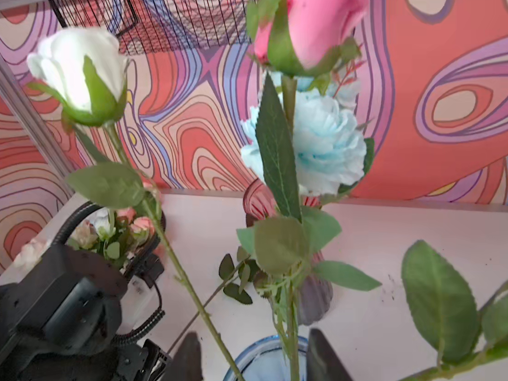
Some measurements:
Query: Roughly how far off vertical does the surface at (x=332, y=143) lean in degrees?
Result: 32 degrees
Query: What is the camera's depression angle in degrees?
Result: 41 degrees
